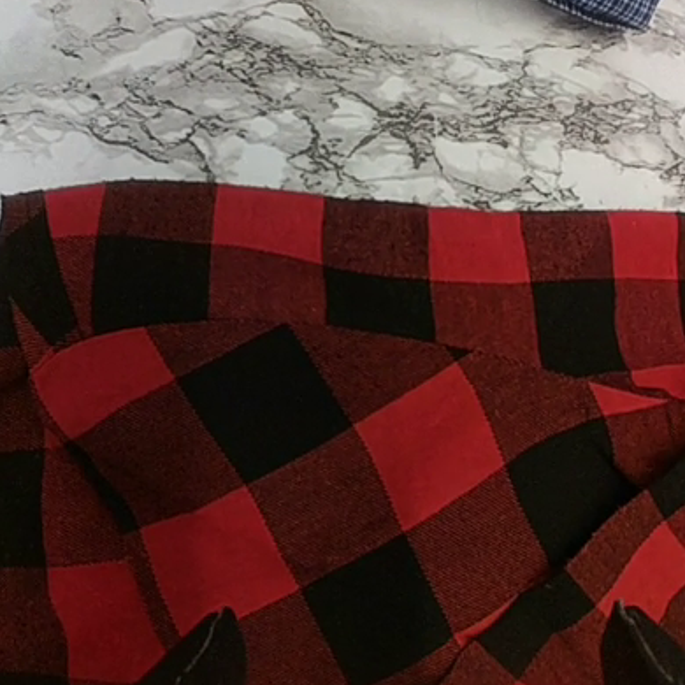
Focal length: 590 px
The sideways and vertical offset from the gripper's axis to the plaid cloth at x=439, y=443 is 1 centimetre to the right and 2 centimetres down.
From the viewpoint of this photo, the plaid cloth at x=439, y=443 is 19 centimetres away.
